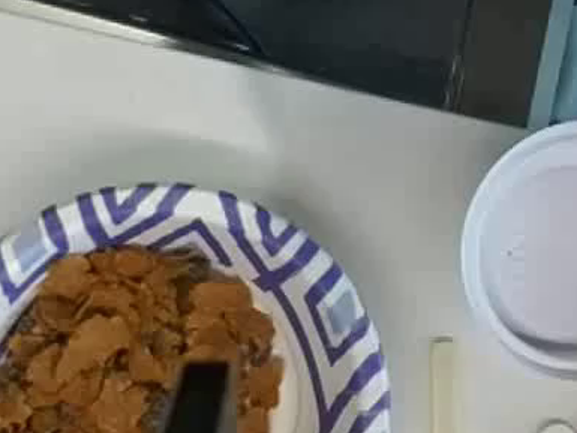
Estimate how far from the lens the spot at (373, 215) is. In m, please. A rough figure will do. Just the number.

0.39

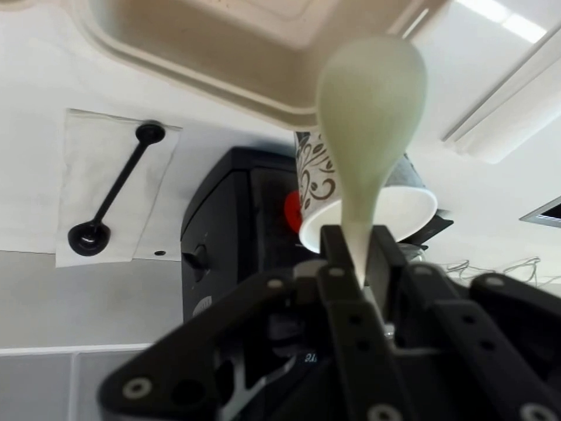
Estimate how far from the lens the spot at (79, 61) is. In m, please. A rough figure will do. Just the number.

0.26

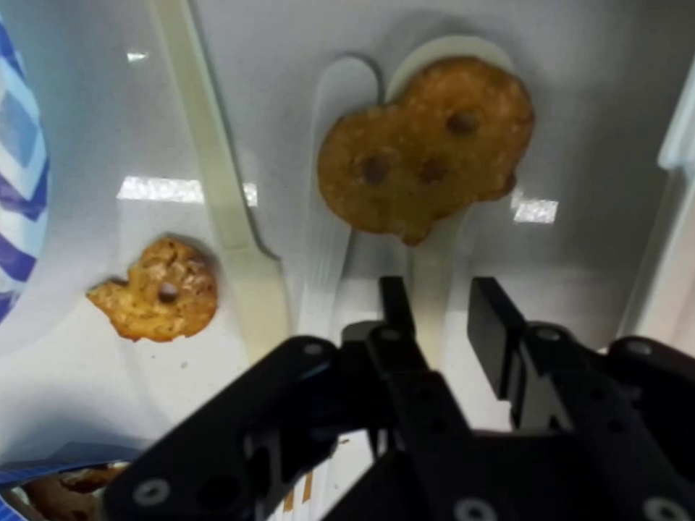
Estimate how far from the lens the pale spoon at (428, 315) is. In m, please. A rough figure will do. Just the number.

0.18

